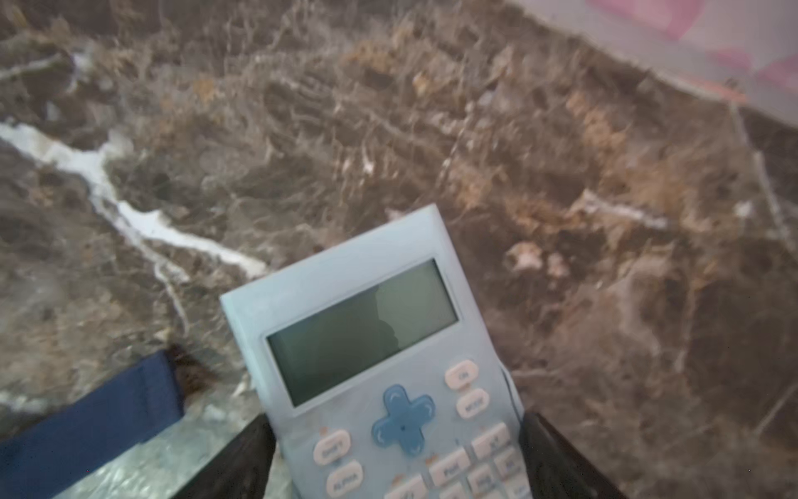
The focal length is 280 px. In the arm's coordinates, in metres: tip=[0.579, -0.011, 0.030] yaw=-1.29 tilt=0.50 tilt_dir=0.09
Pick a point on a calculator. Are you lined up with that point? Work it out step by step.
Calculator: at (362, 328)
Where the gripper would land: (397, 409)
Error right in the image ~ -0.012 m
Error up in the image ~ 0.025 m
Image right, in the arm's axes = (cos(yaw), sin(yaw)) = (cos(-1.29), sin(-1.29)) = (0.277, -0.961)
Image up, in the arm's axes = (-sin(yaw), cos(yaw)) = (0.961, 0.277)
Move = error right * image right + error up * image up = -0.012 * (0.277, -0.961) + 0.025 * (0.961, 0.277) = (0.021, 0.018) m
New position = tip + move = (0.579, -0.011) + (0.021, 0.018) = (0.600, 0.007) m
Length of the move = sqrt(0.021**2 + 0.018**2) = 0.028 m
Lined up (within 0.02 m)? 0.028 >= 0.02, so no
